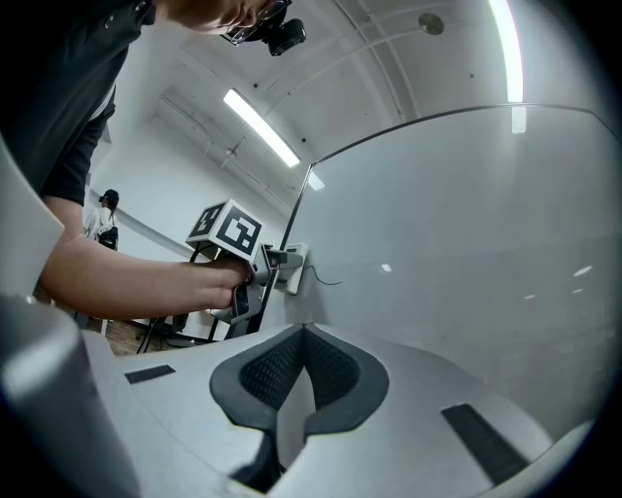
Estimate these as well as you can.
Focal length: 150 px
[request] Say how much deeper point column 347, row 142 sits than the eraser at column 293, row 281.
A) 165.4cm
B) 76.2cm
[reply] A
[request] distance camera point column 294, row 211
A) 159.4cm
B) 25.9cm
C) 87.0cm
D) 47.5cm
[reply] D
[request] How far are point column 244, row 234 and the eraser at column 293, row 281 from each other?
A) 15.4cm
B) 8.3cm
[reply] A
[request] At what distance from the camera does point column 237, row 314 appear?
A) 18.2cm
B) 6.2cm
C) 3.6cm
D) 10.6cm
[reply] A
[request] So which is further, point column 420, row 163 or point column 244, row 234?
A) point column 420, row 163
B) point column 244, row 234
[reply] A
[request] Work out how far point column 359, row 327 is from the camera's viewpoint.
A) 20.1cm
B) 65.7cm
C) 29.9cm
D) 44.3cm
[reply] A
[request] How far into the scene is point column 300, row 296, counting from the camera?
A) 19.9cm
B) 45.3cm
C) 30.1cm
[reply] C
[request] Calculate the distance from point column 347, row 142 to point column 237, row 314.
A) 255.9cm
B) 509.9cm
C) 128.4cm
[reply] A
